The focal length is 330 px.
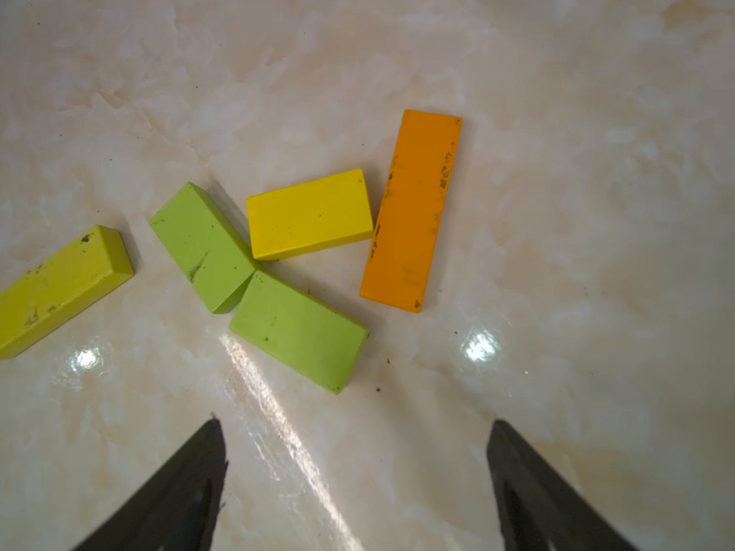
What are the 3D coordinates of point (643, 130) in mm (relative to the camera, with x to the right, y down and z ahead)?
(132, -65, 156)

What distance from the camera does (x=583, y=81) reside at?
6.41 inches

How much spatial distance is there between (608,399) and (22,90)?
384 mm

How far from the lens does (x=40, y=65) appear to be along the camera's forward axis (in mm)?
214

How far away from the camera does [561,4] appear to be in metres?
0.17

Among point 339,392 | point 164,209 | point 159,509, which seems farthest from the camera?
point 164,209

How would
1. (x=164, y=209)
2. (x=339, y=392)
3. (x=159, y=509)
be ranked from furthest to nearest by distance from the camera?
(x=164, y=209), (x=339, y=392), (x=159, y=509)

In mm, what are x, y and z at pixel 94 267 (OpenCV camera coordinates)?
(-146, -4, 172)

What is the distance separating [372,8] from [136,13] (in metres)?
0.16

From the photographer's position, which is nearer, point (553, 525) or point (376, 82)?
point (553, 525)

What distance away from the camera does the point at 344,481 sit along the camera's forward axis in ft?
0.51

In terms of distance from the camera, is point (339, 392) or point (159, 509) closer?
point (159, 509)

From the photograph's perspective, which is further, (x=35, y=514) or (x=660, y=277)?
(x=35, y=514)

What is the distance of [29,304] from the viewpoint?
0.576ft

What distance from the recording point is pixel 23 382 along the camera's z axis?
18.6 cm

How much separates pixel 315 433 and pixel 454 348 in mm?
76

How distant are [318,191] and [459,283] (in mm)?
79

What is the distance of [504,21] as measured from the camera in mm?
172

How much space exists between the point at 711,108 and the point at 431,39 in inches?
5.39

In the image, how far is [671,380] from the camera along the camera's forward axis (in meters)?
0.14

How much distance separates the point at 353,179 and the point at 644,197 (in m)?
0.14

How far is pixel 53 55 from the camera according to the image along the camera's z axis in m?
0.21

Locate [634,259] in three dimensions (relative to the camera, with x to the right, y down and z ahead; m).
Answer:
(0.120, -0.007, 0.150)
